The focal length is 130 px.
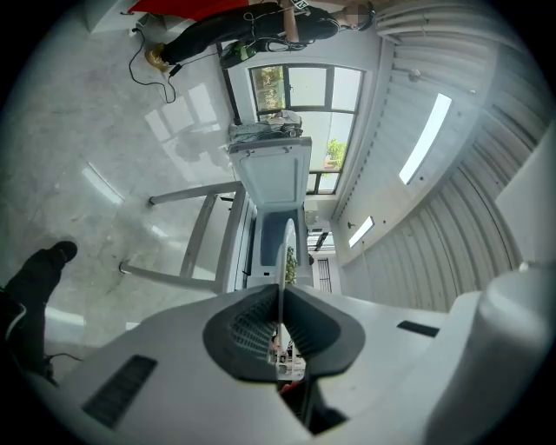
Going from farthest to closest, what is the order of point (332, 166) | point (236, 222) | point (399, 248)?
point (332, 166)
point (399, 248)
point (236, 222)

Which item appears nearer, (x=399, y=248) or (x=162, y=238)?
(x=162, y=238)

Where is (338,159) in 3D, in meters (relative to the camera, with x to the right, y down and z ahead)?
(1.358, -1.413, 2.719)

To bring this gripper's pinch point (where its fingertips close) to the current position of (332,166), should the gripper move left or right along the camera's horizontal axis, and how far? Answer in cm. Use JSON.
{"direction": "right", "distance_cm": 125.7}

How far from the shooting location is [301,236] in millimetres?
490

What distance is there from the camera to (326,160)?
277.1cm

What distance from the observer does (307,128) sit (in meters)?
2.203

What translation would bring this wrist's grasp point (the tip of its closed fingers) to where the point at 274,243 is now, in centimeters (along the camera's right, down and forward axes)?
(-3.0, 3.9, 40.0)

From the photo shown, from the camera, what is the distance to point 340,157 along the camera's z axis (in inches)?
105.55

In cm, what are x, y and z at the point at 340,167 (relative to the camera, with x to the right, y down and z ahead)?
(149.1, -129.5, 288.5)

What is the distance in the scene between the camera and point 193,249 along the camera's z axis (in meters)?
0.436

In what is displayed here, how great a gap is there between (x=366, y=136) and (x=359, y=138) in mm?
155

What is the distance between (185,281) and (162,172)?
2.724 ft

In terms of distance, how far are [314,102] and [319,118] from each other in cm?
30.9

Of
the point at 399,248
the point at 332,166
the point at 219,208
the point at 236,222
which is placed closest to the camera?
the point at 236,222

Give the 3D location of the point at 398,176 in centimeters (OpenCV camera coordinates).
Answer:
(178.3, -66.9, 150.8)

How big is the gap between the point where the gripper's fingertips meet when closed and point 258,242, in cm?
39.3

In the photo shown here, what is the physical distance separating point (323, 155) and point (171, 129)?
9.102 feet

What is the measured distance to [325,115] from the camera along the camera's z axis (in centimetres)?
197.2

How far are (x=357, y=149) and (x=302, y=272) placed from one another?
9.446 feet

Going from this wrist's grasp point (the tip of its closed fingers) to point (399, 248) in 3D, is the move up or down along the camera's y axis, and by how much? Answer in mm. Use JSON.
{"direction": "down", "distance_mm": 365}

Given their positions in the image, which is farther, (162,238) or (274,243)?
(162,238)

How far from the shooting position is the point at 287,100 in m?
1.806

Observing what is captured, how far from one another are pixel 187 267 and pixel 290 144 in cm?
50.6

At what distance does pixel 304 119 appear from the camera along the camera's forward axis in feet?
6.794

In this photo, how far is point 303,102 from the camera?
183.6cm

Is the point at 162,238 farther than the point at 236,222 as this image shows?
Yes
